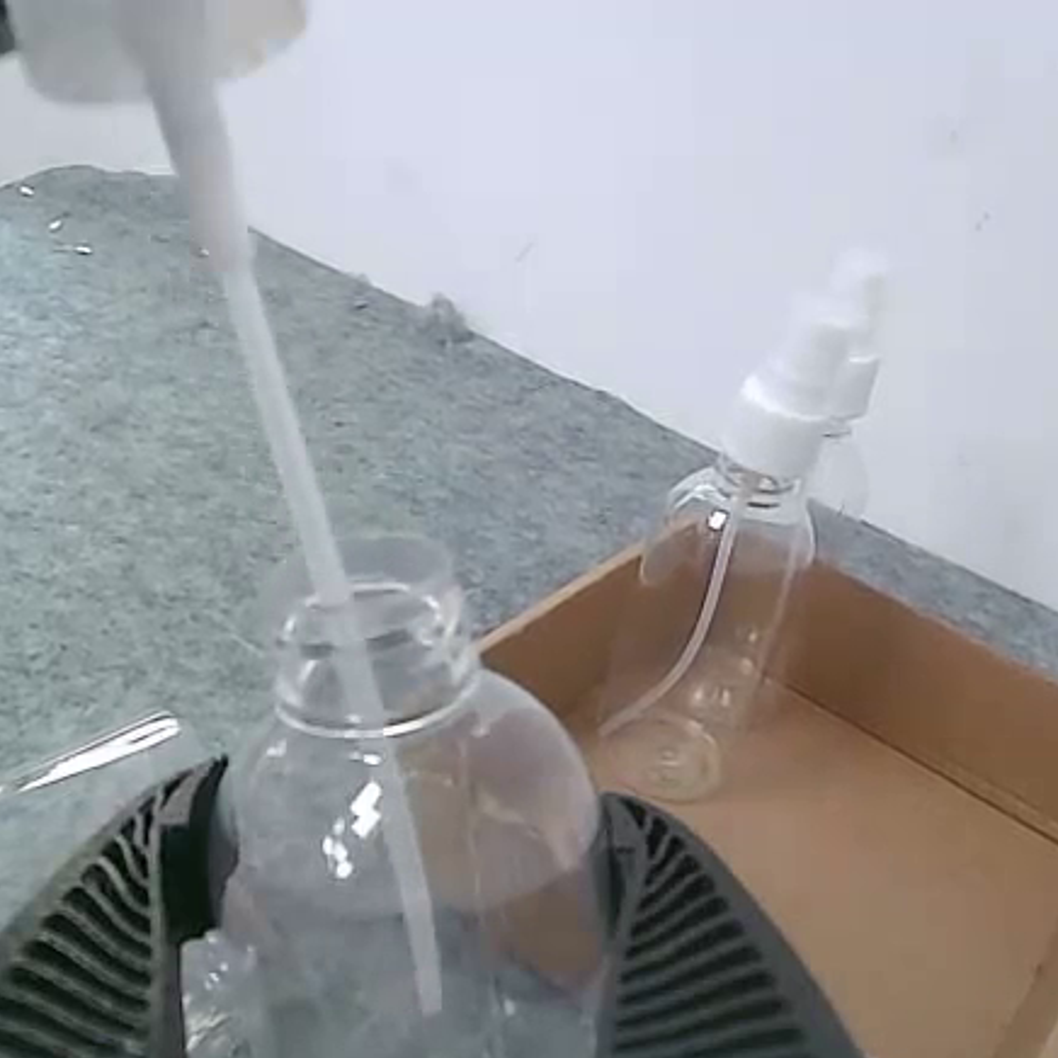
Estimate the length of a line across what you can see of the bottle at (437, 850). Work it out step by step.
Real size ≈ 3.8 cm
Edges: (239, 850), (595, 850)
Size in pixels = 595 - 239 = 356 px
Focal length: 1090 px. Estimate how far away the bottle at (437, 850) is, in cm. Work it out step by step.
Distance from the camera = focal length × real size / size in pixels = 1090 × 3.8 / 356 = 11.6 cm
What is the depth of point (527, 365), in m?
0.561
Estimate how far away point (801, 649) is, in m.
0.361
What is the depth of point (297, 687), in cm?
11.2
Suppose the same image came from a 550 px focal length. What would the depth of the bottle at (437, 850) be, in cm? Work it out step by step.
Distance from the camera = focal length × real size / size in pixels = 550 × 3.8 / 356 = 5.9 cm
